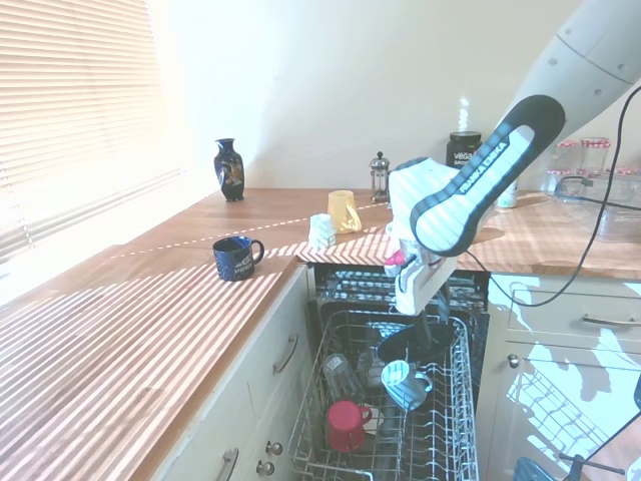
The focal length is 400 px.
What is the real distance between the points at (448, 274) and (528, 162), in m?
0.341
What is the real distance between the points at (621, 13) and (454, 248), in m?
0.320
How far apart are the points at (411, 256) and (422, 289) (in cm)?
6.2
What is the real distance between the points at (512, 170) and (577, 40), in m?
0.157
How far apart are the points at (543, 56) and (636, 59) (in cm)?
9.5
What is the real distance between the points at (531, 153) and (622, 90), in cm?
12.0
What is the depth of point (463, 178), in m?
0.538
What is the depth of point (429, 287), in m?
0.735
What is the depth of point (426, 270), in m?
0.724
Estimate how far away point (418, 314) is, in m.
0.745
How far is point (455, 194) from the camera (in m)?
0.550
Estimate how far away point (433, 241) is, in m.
0.581
